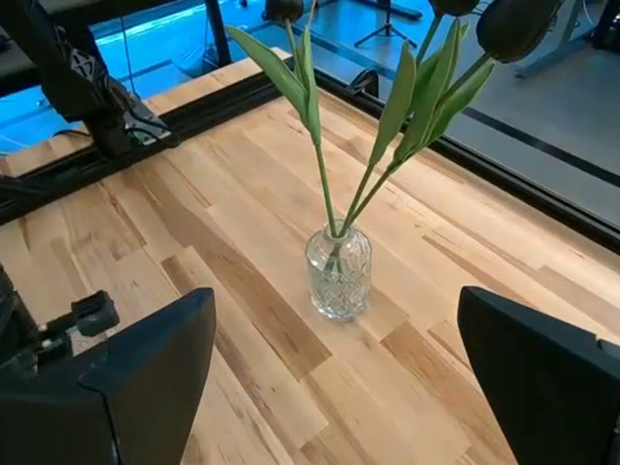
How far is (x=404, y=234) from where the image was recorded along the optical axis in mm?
517

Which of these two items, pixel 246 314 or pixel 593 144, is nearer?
pixel 246 314

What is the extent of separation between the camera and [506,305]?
9.3 cm

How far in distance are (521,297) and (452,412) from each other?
5.91 inches

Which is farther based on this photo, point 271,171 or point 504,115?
point 504,115

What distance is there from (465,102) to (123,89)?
543 millimetres

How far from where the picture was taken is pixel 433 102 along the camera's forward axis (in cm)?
27.3

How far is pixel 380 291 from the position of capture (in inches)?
18.24

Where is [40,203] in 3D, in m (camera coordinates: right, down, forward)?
(-0.401, -0.043, 0.614)

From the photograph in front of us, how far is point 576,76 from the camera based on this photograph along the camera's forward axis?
2.469 m

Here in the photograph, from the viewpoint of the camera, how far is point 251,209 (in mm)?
572

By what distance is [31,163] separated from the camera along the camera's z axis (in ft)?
2.278

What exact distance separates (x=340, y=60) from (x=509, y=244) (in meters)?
2.646

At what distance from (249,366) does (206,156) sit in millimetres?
373

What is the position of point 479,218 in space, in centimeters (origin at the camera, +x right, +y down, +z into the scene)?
(21.0, -1.7, 52.3)

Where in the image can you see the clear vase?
[337,270]

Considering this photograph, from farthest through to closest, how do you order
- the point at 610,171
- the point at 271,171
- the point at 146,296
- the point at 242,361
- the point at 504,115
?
the point at 504,115 > the point at 610,171 > the point at 271,171 > the point at 146,296 > the point at 242,361

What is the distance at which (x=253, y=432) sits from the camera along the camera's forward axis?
14.60 inches
